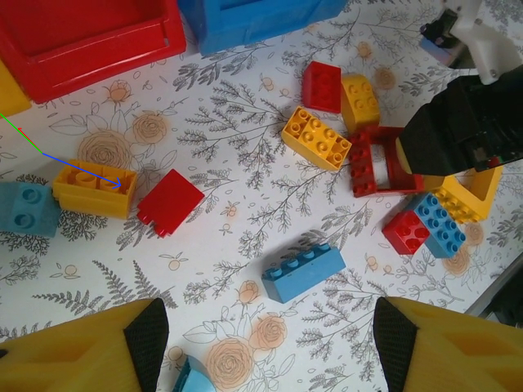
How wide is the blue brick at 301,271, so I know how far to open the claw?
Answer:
3 centimetres.
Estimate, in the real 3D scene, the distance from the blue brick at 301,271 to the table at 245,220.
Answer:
7 centimetres.
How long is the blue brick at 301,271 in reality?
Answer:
7 centimetres.
